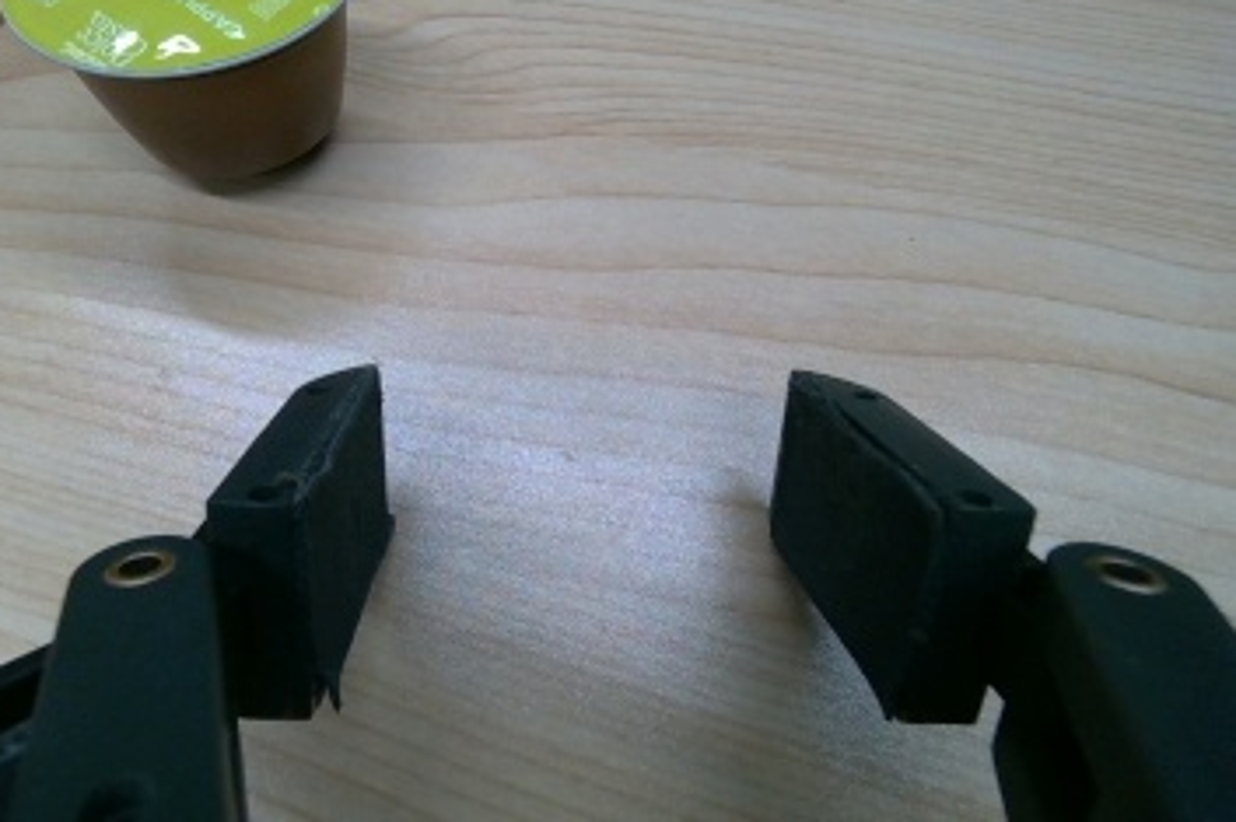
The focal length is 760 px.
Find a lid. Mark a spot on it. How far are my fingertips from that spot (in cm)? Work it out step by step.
Where the fingertips would meet: at (580, 446), depth ≈ 11.2 cm
Lid: at (148, 29), depth ≈ 10.5 cm
Ahead = object depth - fingertip depth = 10.5 - 11.2 = -0.7 cm
Right of the fingertips ≈ -6.0 cm
Down from the fingertips ≈ -5.8 cm
Distance = √(ahead² + right² + down²) = √((-0.7)² + (-6.0)² + (-5.8)²) = 8.4 cm
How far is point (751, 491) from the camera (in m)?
0.110
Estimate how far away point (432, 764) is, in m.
0.092
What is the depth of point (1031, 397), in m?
0.118
